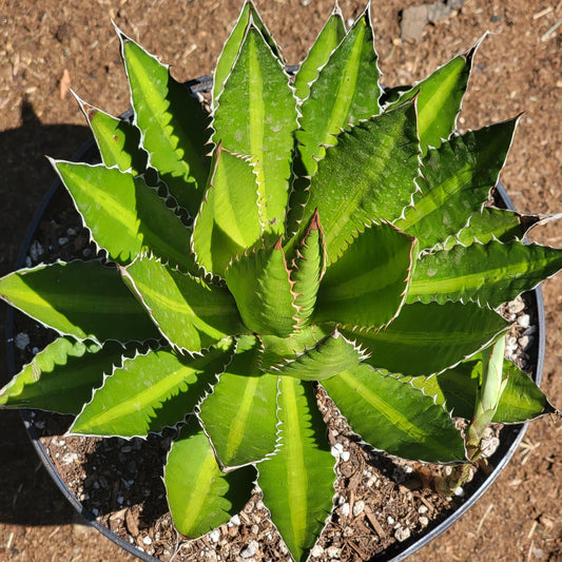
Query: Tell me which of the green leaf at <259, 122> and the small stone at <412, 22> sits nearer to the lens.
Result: The green leaf
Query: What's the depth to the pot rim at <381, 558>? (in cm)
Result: Roughly 48.0cm
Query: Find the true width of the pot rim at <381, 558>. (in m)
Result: Roughly 0.242m
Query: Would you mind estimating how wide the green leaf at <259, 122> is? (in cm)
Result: Roughly 3.2cm
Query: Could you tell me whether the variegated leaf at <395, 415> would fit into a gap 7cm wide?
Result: Yes
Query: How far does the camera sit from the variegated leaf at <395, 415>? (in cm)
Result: Roughly 39.4cm
